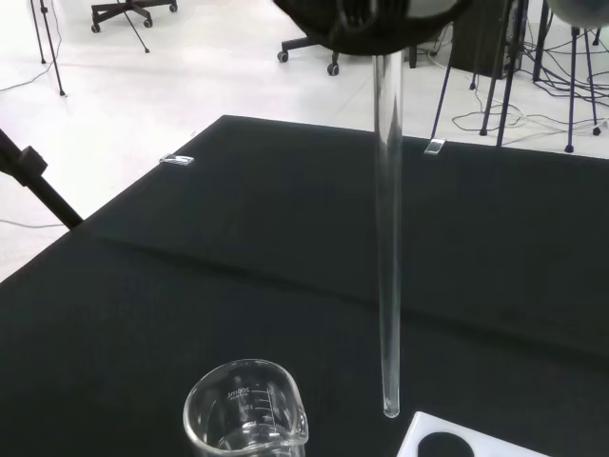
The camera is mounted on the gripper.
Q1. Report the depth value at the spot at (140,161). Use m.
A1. 2.36 m

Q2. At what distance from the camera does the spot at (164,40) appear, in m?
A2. 3.67 m

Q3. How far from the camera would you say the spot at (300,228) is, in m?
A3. 0.65 m

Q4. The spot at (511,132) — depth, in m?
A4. 2.37 m

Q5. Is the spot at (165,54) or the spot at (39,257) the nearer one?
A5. the spot at (39,257)

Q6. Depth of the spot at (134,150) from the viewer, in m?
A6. 2.44 m

